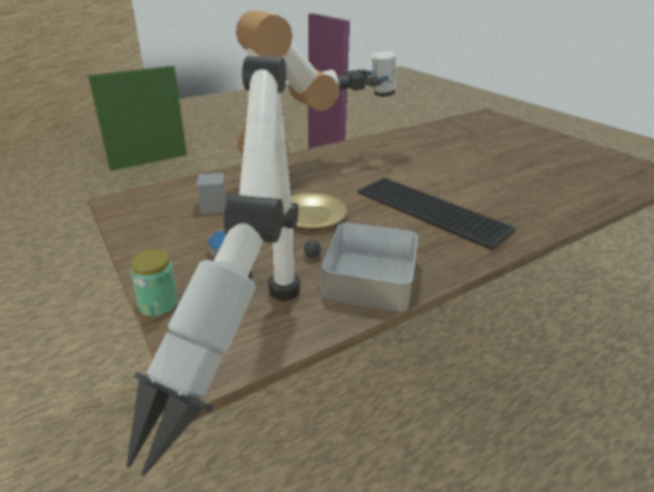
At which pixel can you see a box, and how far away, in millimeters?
[211,193], 1272 millimeters

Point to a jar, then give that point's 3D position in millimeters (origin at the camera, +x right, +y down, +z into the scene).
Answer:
(385, 69), at (180, -546, 1428)

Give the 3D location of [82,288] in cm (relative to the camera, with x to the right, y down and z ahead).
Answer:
(-124.6, 21.6, 237.3)

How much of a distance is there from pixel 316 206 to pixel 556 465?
3.969 ft

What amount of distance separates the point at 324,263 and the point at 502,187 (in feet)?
2.496

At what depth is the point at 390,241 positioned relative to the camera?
113.5 cm

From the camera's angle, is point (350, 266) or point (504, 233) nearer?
point (350, 266)

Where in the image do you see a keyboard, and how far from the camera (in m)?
(439, 213), 1.302 m

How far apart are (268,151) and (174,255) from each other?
0.637 meters

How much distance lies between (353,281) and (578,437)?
4.262 feet

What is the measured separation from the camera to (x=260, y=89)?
2.129 ft

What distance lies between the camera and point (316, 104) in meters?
1.387

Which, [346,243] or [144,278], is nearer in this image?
[144,278]

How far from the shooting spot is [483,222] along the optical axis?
125.9 centimetres

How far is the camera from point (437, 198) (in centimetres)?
137.1

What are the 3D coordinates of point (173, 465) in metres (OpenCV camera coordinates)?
(-0.520, 0.735, 1.616)

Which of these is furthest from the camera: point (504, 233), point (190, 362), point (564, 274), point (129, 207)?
point (564, 274)

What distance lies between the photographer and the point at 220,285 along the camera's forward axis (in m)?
0.482

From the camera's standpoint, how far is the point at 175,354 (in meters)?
0.476

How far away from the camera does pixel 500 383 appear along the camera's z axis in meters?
1.948
